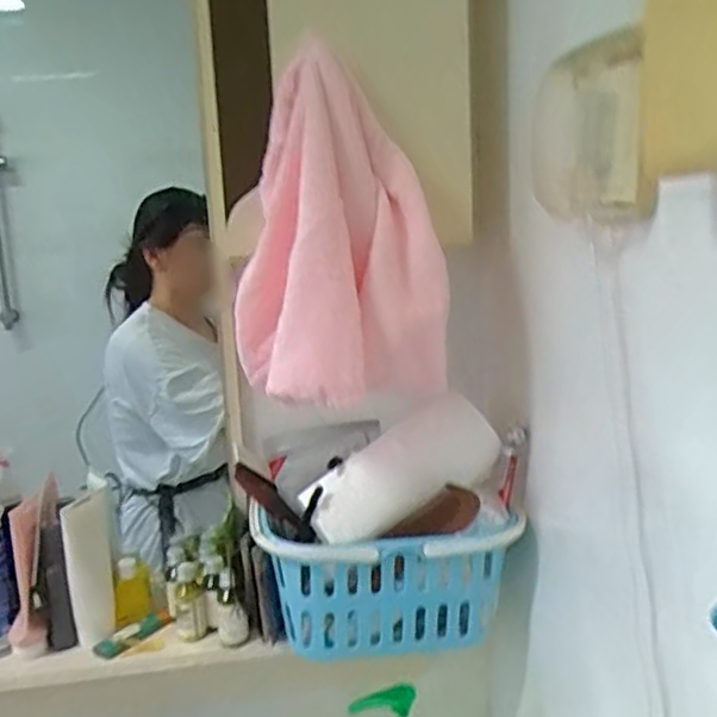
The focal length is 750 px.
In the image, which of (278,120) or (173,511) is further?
(173,511)

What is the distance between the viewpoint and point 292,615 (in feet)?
2.288

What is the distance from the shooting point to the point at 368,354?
57.8 cm

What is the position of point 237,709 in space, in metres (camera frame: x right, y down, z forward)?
(-0.141, 0.409, 0.874)

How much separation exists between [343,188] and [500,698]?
617 mm

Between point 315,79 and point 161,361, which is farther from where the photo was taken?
point 161,361

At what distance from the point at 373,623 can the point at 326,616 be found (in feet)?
0.142

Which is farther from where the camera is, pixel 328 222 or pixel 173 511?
pixel 173 511

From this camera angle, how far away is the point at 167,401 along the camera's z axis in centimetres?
137.6

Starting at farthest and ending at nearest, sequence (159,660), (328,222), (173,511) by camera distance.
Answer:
(173,511) > (159,660) > (328,222)

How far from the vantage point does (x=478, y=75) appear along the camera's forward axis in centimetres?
73.7

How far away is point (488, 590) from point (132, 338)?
94.1cm

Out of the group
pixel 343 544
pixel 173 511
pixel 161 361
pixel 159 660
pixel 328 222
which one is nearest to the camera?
pixel 328 222

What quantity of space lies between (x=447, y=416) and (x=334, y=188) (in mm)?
228

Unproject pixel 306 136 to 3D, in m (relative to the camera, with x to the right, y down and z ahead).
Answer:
(-0.041, -0.178, 0.599)

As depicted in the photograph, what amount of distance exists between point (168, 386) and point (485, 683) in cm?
76.7

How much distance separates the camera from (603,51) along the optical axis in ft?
1.476

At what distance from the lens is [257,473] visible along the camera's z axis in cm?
74.0

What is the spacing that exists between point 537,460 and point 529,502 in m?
0.043

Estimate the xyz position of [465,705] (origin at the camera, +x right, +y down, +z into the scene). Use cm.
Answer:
(12.4, 40.4, 87.1)

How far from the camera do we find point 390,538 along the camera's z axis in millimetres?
648

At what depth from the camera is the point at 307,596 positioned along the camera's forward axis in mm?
673

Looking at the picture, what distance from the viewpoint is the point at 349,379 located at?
1.854 feet
